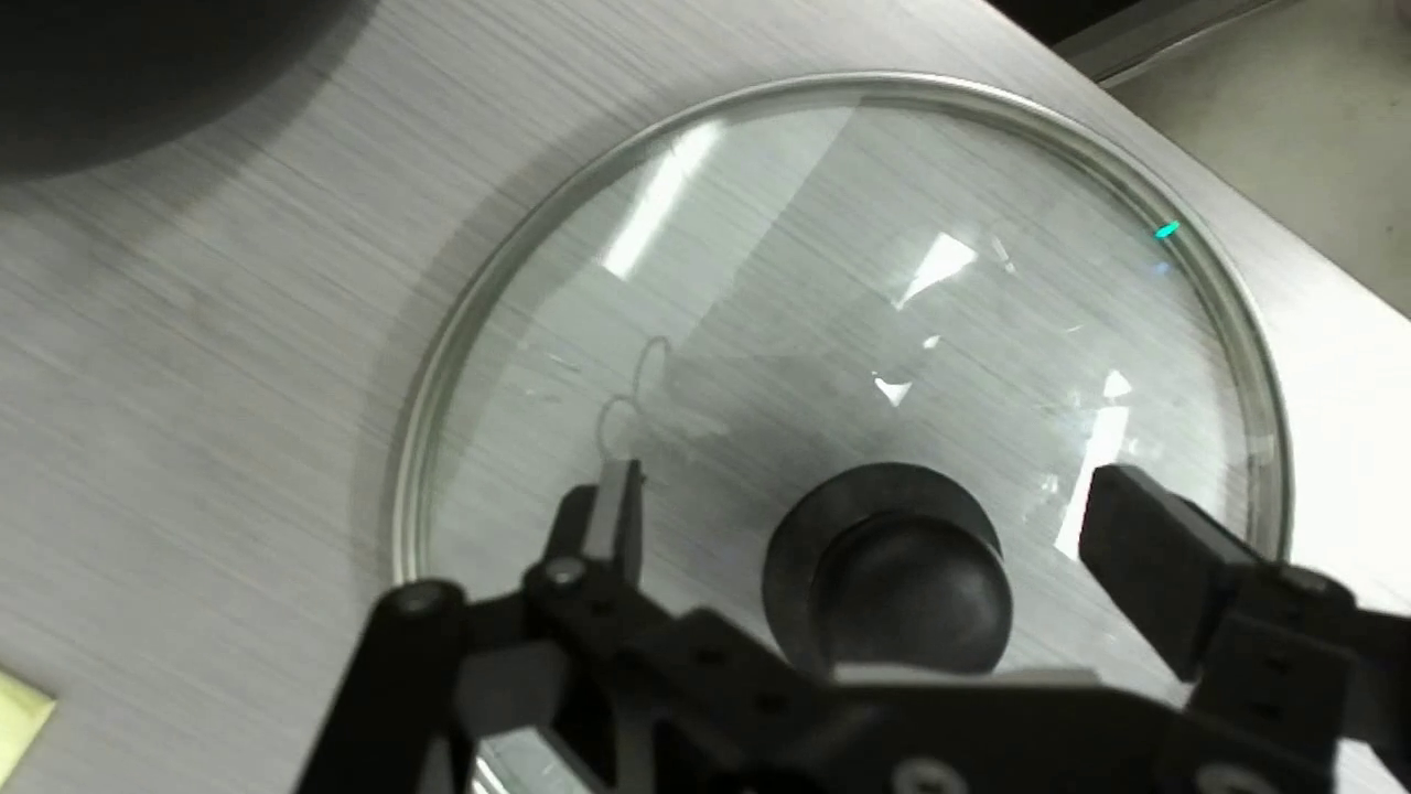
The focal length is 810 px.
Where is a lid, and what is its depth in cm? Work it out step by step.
Location: (864, 274)
Edge pixels: (454, 312), (1281, 416)
Apparent size = sqrt((1281 - 454)^2 + (416 - 312)^2) = 834 px
Actual size ≈ 24.1 cm
Distance from the camera = focal length * actual size / apparent size = 810 * 24.1 / 834 = 23.4 cm
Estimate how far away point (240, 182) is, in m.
0.215
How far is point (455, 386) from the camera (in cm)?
22.6
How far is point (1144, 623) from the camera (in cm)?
13.9
